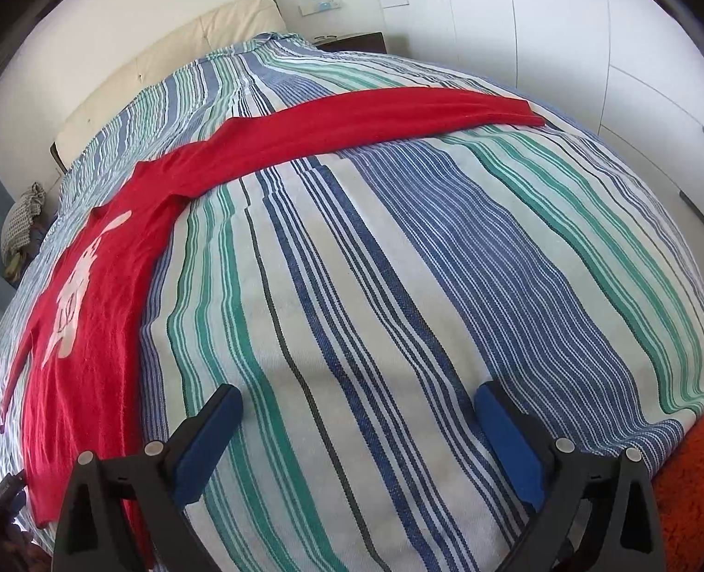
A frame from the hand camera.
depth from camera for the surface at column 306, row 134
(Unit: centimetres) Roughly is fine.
22 centimetres
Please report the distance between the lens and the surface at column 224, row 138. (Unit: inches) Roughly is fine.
10 inches
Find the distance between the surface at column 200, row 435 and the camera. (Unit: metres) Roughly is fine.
0.07 metres
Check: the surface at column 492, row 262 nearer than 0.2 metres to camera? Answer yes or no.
yes
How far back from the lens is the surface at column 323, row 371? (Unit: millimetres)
100 millimetres
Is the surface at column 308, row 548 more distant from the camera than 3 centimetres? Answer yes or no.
yes
